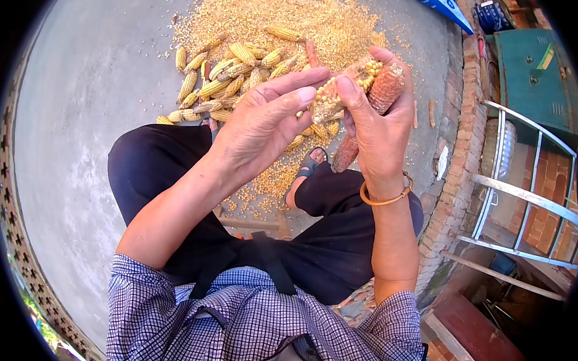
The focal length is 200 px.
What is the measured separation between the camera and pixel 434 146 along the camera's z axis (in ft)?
2.658

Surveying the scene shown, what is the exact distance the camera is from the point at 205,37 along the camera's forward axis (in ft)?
1.722

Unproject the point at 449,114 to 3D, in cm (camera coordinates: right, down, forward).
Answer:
(89.2, -36.7, 77.0)

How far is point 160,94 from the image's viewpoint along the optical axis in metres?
0.568

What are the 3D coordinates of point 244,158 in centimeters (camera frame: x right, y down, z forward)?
(-4.2, -2.1, 18.2)

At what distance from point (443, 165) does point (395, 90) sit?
105.3 centimetres

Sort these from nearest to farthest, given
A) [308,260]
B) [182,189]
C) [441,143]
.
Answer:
1. [182,189]
2. [308,260]
3. [441,143]

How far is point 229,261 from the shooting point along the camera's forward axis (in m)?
0.347

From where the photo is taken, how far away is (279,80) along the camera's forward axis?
0.601 ft

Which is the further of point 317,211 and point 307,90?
point 317,211

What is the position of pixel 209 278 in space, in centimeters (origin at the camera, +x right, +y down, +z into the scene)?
(-15.7, 19.2, 32.6)

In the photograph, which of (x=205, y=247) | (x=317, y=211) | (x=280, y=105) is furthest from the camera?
(x=317, y=211)

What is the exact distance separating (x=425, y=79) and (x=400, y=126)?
902 millimetres

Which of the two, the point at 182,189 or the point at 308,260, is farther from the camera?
the point at 308,260

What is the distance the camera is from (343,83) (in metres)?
0.148

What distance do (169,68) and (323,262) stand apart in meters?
0.802

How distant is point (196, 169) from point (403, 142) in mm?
216

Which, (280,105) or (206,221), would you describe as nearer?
(280,105)

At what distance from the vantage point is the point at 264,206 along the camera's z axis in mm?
755

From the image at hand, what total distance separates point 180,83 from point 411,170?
1076 mm

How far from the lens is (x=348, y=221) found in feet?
1.164

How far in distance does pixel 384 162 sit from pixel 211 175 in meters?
0.170

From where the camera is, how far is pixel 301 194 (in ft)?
2.022
